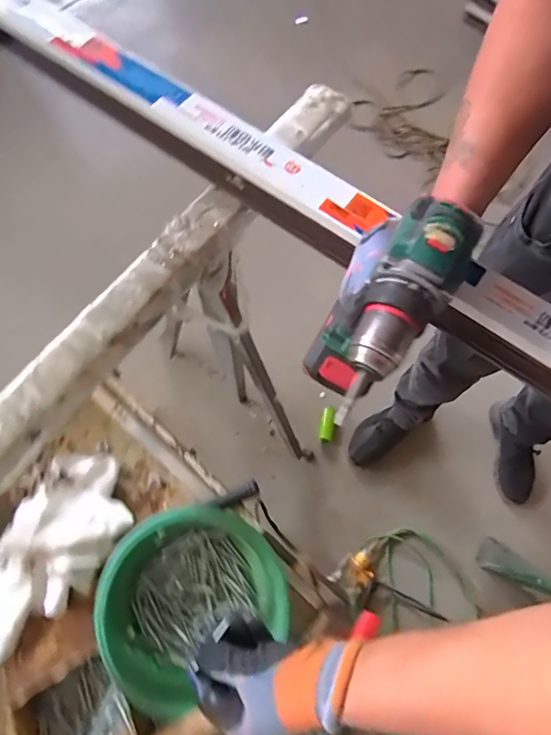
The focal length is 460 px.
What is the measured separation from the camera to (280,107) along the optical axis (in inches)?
81.22

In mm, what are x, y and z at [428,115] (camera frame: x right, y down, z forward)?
(595, -982, 1794)

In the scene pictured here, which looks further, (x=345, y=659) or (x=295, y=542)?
(x=295, y=542)

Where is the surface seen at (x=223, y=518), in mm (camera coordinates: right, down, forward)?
(-70, 201, 615)

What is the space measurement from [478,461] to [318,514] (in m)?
0.471

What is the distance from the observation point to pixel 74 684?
587 mm

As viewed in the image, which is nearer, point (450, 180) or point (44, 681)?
point (450, 180)

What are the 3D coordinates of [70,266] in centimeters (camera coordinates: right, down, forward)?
(-77.2, -38.2, 173.1)

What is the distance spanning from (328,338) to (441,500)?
955mm

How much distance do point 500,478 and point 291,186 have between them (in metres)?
1.038

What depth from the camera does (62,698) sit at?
576 millimetres

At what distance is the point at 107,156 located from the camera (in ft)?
5.214

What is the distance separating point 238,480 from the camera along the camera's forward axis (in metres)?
1.197

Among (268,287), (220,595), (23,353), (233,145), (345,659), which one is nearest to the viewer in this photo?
(345,659)

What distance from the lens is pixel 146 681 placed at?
0.541 meters

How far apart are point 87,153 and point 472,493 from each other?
62.95 inches

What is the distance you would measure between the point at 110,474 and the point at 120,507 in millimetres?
53

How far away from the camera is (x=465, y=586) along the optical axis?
1.133m

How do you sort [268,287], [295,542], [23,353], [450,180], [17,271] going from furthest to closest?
[23,353]
[17,271]
[295,542]
[268,287]
[450,180]

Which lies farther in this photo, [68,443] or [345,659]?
[68,443]

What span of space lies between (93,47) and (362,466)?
1085 millimetres

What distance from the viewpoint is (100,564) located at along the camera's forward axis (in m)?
0.588

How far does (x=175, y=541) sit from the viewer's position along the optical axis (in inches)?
24.45
